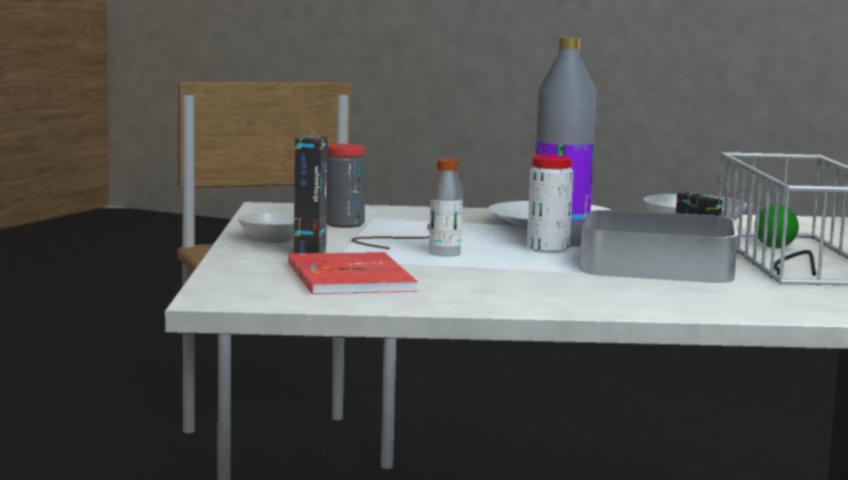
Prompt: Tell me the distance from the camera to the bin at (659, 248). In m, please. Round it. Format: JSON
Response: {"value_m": 1.9}

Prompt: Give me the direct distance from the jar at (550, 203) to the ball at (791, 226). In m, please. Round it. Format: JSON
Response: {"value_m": 0.4}

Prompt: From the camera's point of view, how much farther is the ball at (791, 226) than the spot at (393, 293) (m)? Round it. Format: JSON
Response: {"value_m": 0.4}

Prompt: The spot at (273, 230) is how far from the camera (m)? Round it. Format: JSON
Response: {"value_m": 2.1}

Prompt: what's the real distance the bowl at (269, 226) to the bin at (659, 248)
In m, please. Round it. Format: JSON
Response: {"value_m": 0.6}

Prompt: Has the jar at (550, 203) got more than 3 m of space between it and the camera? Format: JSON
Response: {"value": false}

